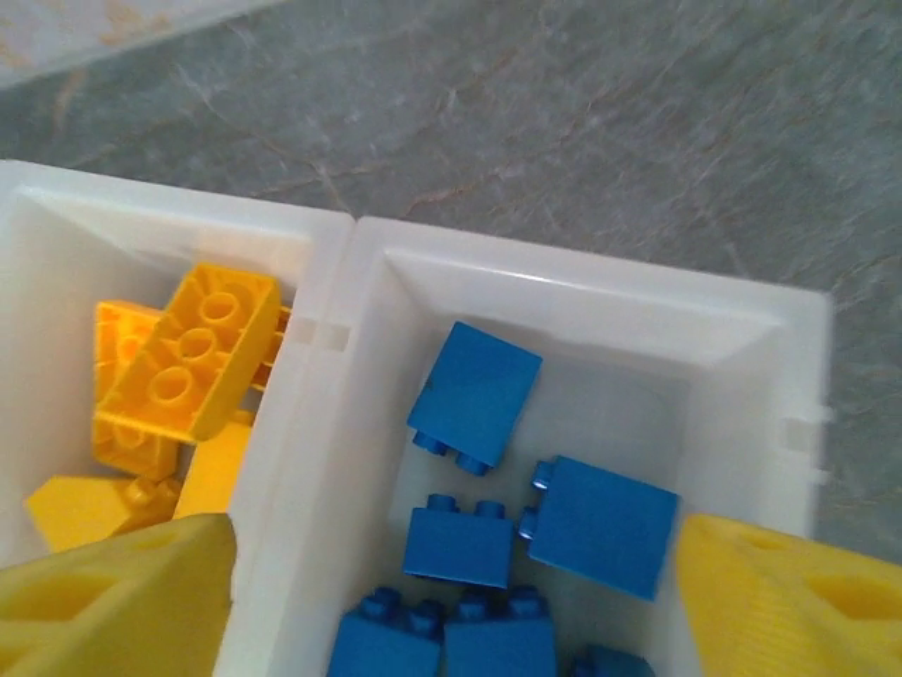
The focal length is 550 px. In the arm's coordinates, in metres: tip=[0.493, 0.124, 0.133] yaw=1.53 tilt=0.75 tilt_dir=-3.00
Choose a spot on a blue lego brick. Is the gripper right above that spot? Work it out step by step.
Blue lego brick: pixel (465, 412)
Where the gripper would land: (503, 519)
Error right in the picture ≈ -0.011 m
Error up in the picture ≈ 0.034 m
Picture right, in the arm's axes = (cos(yaw), sin(yaw)) = (cos(1.53), sin(1.53)) = (0.041, 0.999)
Picture up, in the arm's axes = (-sin(yaw), cos(yaw)) = (-0.999, 0.041)
Move = error right × picture right + error up × picture up = -0.011 × (0.041, 0.999) + 0.034 × (-0.999, 0.041) = (-0.034, -0.010) m
Goal = tip + move = (0.493, 0.124) + (-0.034, -0.010) = (0.459, 0.114) m
Distance to move = √((-0.034)² + (-0.010)²) = 0.035 m
Lined up (within 0.02 m)? 0.035 ≥ 0.02, so no
